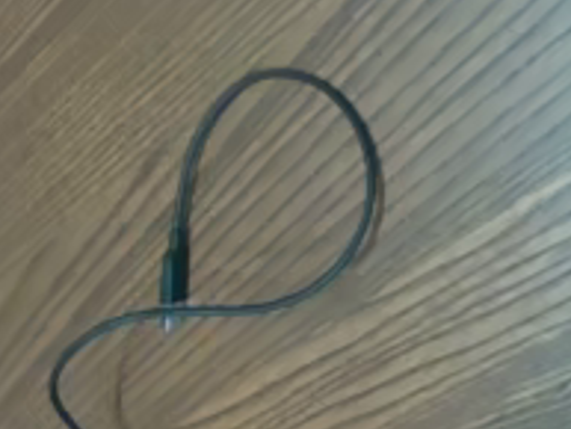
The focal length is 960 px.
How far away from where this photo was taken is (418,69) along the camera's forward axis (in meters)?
0.406

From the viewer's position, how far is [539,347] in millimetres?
395

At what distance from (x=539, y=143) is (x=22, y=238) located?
11.87 inches

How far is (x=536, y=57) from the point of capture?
1.238 feet

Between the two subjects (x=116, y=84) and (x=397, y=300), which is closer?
(x=397, y=300)

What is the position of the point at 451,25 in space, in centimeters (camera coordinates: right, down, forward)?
(7.0, -8.0, 39.5)

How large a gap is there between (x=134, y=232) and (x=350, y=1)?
0.558 ft

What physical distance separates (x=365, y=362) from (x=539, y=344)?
85mm

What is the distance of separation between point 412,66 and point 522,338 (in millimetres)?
125

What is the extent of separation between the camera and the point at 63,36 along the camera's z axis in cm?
51.3

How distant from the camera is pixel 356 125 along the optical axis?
426 millimetres

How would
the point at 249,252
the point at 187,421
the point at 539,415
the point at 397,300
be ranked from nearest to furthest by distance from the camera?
the point at 539,415
the point at 397,300
the point at 249,252
the point at 187,421

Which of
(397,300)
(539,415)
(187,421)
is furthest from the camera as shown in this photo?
(187,421)

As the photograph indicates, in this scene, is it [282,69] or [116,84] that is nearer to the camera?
[282,69]

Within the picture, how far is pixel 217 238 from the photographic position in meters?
0.477

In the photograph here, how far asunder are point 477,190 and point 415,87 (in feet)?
0.171

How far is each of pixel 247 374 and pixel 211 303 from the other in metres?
0.039

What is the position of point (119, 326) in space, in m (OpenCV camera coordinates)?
(-0.085, 0.059, 0.520)

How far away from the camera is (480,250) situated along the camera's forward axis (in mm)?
403

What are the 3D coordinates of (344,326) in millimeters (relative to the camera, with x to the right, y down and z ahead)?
(29, 52, 445)

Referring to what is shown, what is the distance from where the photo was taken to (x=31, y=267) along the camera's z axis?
54.9cm

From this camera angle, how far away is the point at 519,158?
1.271ft
